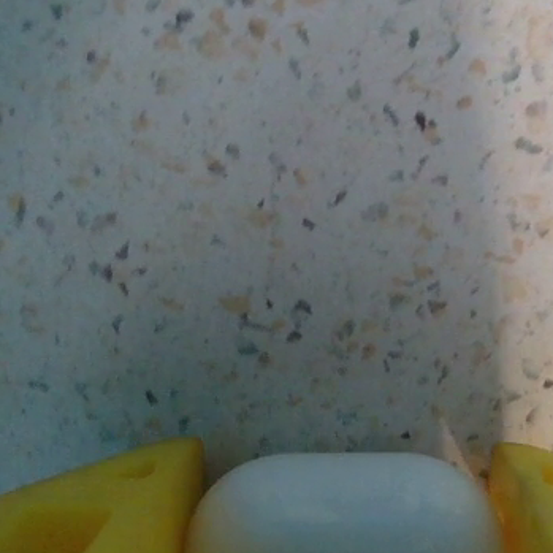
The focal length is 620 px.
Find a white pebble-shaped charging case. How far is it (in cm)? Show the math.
Location: (341, 544)
Edges: (187, 541), (499, 541)
Apparent size = 499 - 187 = 312 px
True size ~ 3.8 cm
Distance from the camera = focal length * true size / apparent size = 620 * 3.8 / 312 = 7.6 cm
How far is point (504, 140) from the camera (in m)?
0.08
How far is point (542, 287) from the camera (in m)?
0.09
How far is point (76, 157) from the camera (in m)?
0.09
